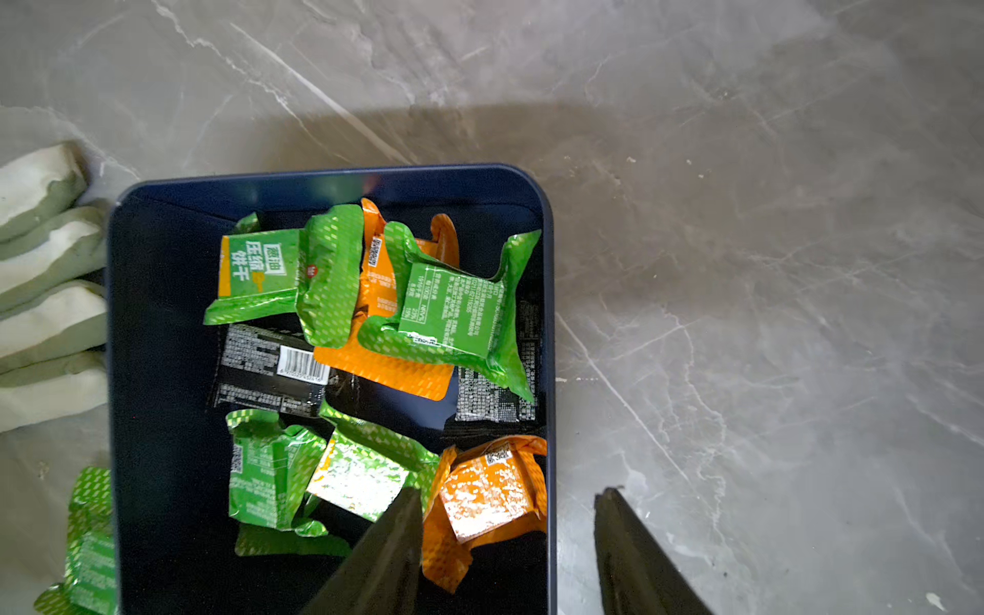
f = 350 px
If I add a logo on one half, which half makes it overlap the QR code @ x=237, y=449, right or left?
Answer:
left
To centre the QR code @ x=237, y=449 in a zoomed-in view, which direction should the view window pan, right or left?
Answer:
left
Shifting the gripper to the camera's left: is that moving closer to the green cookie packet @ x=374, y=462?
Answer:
yes
